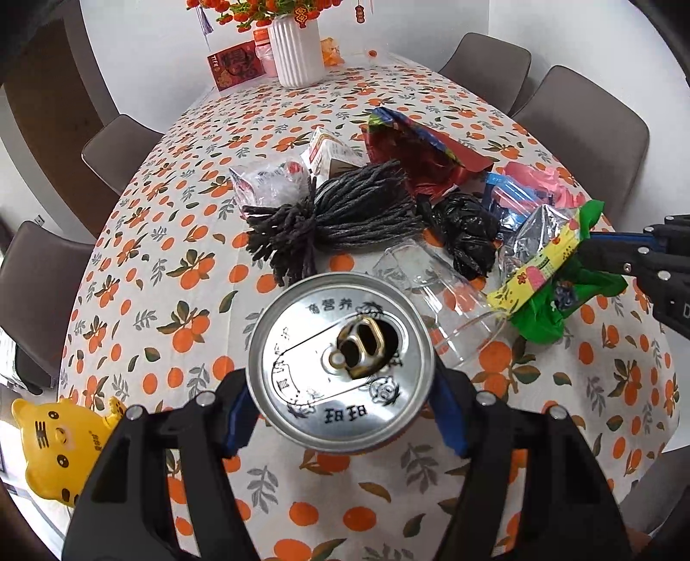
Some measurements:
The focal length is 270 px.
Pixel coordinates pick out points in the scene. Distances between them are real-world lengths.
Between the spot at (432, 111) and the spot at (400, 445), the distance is 48.0 centimetres.
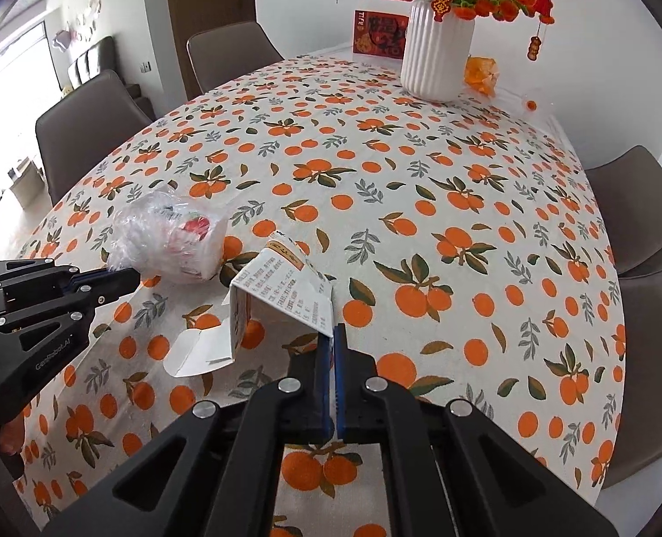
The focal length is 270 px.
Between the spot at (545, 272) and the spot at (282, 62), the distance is 74.9 centimetres.
